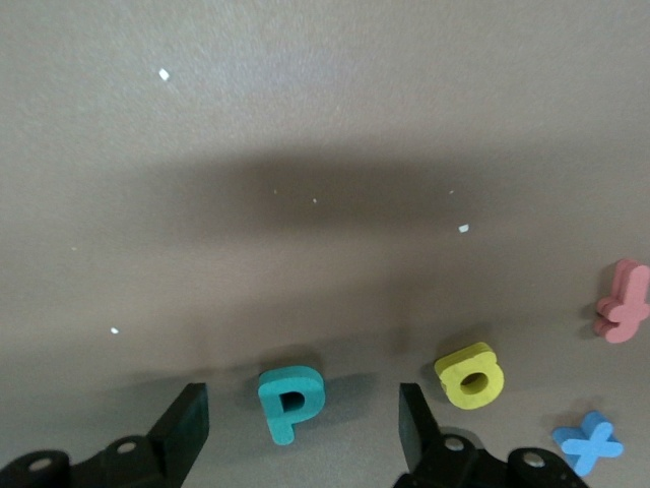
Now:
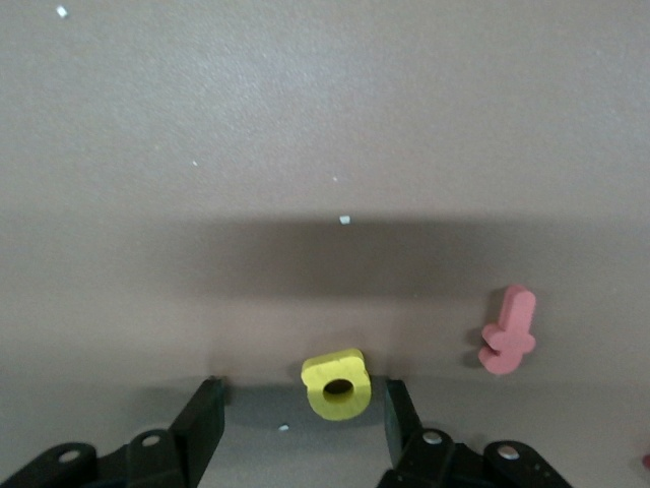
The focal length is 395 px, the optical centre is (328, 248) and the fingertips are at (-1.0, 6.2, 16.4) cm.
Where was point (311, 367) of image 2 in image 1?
[448, 368]
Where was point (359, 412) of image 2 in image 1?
[493, 398]
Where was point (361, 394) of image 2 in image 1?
[494, 383]
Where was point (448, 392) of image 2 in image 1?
[568, 364]
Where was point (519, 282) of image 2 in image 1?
[629, 255]
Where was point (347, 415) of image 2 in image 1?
[483, 402]
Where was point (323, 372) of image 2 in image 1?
[459, 370]
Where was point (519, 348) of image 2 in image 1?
[636, 317]
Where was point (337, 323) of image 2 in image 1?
[462, 323]
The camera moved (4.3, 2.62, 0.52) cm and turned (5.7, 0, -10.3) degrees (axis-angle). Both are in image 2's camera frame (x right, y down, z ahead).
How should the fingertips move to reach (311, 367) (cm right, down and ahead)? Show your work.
In image 1: (448, 368)
Lens distortion: small
With the camera's turn undone = (448, 368) rotated by (-5.7, 0, 10.3) degrees = (425, 433)
Shift in x = 425 - 311 = 114 px
Pixels from centre = 425 - 328 = 97 px
Depth = (focal length * move right - pixels from centre * move ahead) / shift = (395 * 4.3 - 97 * 0.52) / 114 = (1698.5 - 50.44) / 114 = 1648.06 / 114 = 14.5 cm
Right of the camera = (x - centre x) * depth / focal length = (311 - 328) * 14.5 / 395 = -0.6 cm
Down from the camera = (y - centre y) * depth / focal length = (367 - 248) * 14.5 / 395 = 4.4 cm
From the fingertips = (right, down, depth) - fingertips = (-0.6, 4.4, 14.5) - (-1.0, 6.2, 16.4) = (0.4, -1.8, -1.9) cm
Between the fingers? no
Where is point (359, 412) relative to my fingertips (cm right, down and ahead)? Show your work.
In image 1: (493, 398)
Lens distortion: small
With the camera's turn undone = (493, 398) rotated by (-5.7, 0, 10.3) degrees = (466, 474)
Shift in x = 466 - 359 = 107 px
Pixels from centre = 466 - 328 = 138 px
Depth = (focal length * move right - pixels from centre * move ahead) / shift = (395 * 4.3 - 138 * 0.52) / 107 = (1698.5 - 71.76) / 107 = 1626.74 / 107 = 15.2 cm
Right of the camera = (x - centre x) * depth / focal length = (359 - 328) * 15.2 / 395 = 1.2 cm
Down from the camera = (y - centre y) * depth / focal length = (412 - 248) * 15.2 / 395 = 6.3 cm
From the fingertips = (right, down, depth) - fingertips = (1.2, 6.3, 15.2) - (-1.0, 6.2, 16.4) = (2.2, 0.1, -1.2) cm
Between the fingers? maybe
